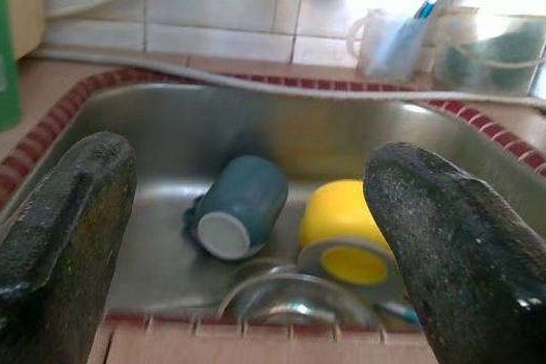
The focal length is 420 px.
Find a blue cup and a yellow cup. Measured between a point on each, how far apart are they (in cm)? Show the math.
Blue cup: at (232, 221), depth ≈ 39.7 cm
Yellow cup: at (336, 212), depth ≈ 37.5 cm
Offset across the image ≈ 9.3 cm
Depth offset = 39.7 - 37.5 = 2.2 cm
Distance = √(offset across the image² + depth offset²) = √(9.3² + 2.2²) = 9.6 cm
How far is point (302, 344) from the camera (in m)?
0.163
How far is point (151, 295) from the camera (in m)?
0.388
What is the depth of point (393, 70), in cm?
48.5
